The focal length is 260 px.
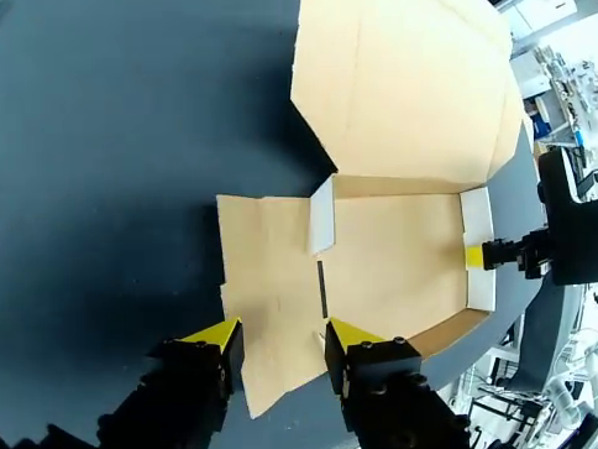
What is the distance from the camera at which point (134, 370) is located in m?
0.13

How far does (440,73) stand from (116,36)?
25.7 cm

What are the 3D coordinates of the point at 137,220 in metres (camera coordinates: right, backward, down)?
(-0.103, -0.145, -0.003)

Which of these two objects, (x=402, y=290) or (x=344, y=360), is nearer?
(x=344, y=360)

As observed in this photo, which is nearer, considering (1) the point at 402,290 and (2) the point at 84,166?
(2) the point at 84,166

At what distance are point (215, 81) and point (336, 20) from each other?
10.8 centimetres

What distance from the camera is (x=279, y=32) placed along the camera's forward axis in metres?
0.20

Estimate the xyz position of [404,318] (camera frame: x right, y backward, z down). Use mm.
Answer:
(98, -215, 85)

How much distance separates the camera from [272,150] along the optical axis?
0.18 metres

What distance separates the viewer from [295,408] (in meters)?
0.17

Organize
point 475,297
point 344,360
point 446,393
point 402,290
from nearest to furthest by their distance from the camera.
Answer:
point 344,360, point 402,290, point 475,297, point 446,393

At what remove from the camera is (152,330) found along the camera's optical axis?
141 mm

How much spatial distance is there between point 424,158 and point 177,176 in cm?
17.6

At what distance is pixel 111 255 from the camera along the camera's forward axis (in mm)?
136

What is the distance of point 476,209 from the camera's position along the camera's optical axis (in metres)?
0.24

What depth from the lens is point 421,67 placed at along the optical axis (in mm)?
129

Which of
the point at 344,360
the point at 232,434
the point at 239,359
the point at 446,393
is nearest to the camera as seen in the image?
the point at 344,360

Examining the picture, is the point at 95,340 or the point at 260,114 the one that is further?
the point at 260,114

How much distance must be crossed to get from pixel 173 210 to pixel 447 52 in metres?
0.21

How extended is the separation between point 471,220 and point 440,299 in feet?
0.31

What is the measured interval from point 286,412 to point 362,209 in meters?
0.18

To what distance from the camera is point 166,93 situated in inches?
6.13

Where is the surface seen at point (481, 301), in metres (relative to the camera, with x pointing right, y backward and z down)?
(0.206, -0.232, 0.085)
